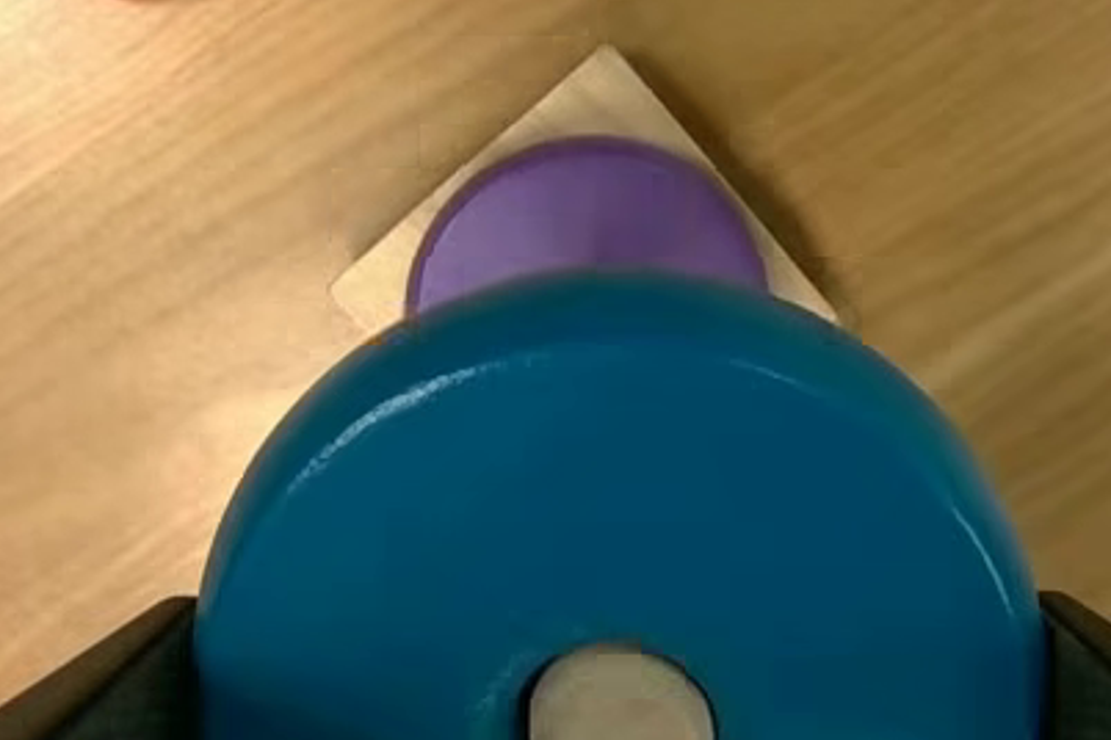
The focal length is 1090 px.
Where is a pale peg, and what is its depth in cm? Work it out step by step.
Location: (620, 733)
Edge pixels: (529, 733), (714, 733)
Size in pixels = 714 − 529 = 185 px
Real size ≈ 1.4 cm
Depth = focal length × real size / size in pixels = 1090 × 1.4 / 185 = 8.2 cm
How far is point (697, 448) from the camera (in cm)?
7.9
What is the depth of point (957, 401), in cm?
27.1
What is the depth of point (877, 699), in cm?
8.2
